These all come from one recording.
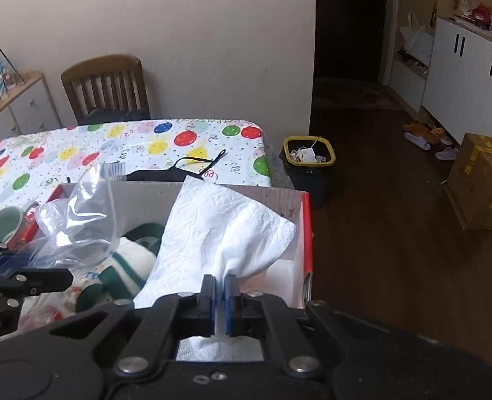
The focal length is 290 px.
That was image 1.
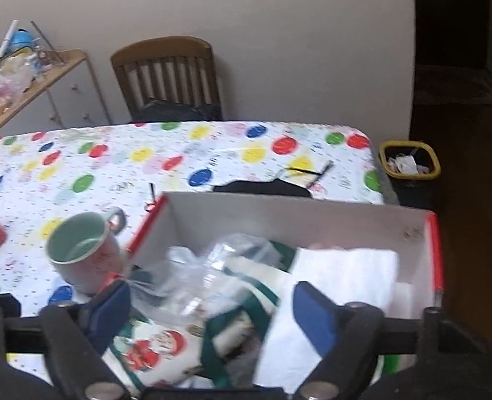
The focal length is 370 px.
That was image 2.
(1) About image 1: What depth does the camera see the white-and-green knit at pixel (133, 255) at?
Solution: 22.0 cm
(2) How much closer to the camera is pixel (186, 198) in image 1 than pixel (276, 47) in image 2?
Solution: 101.5 cm
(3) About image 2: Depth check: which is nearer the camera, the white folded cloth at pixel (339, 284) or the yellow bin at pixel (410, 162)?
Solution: The white folded cloth
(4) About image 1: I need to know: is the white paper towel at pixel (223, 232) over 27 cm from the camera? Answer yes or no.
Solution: No
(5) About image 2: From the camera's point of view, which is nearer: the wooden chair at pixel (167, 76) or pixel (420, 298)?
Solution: Pixel (420, 298)
